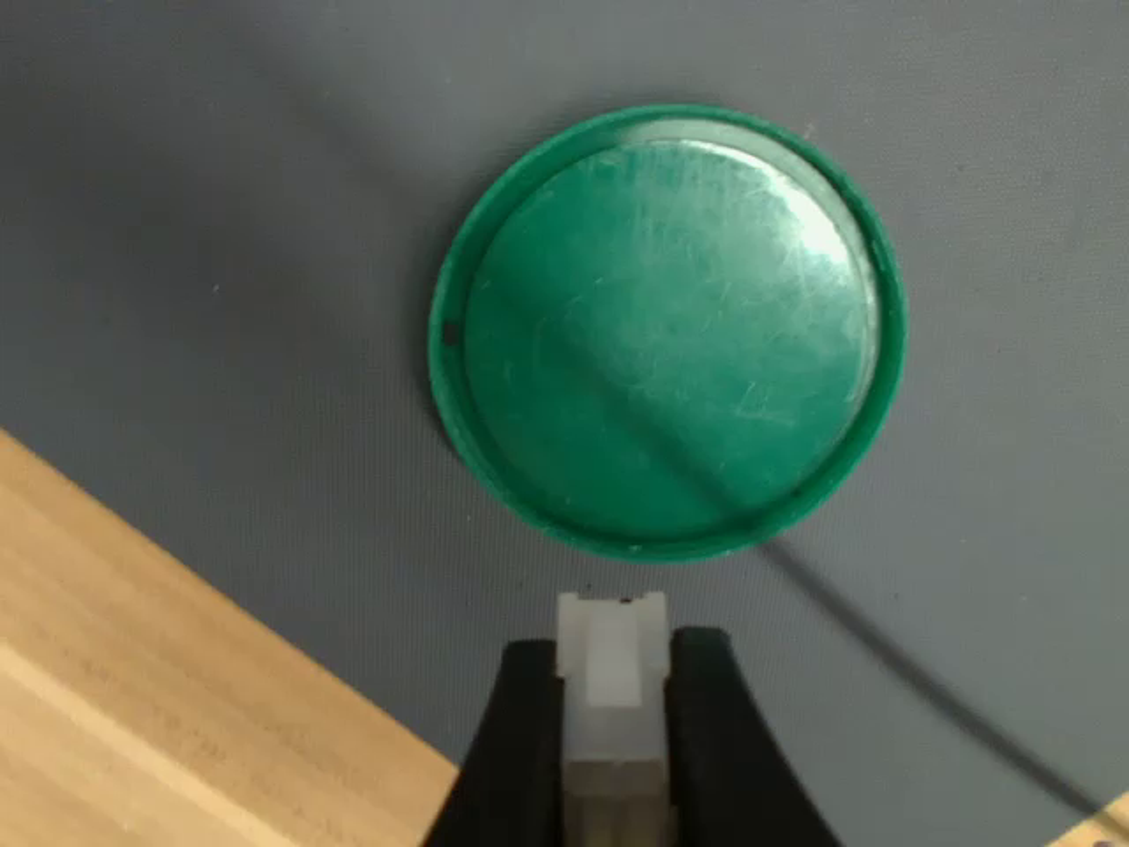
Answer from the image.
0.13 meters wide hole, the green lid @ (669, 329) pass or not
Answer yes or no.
yes
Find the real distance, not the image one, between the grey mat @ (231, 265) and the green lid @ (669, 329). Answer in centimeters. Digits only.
8.0
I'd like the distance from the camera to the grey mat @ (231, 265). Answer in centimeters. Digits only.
19.4
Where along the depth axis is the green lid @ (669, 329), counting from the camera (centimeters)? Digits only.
19.5
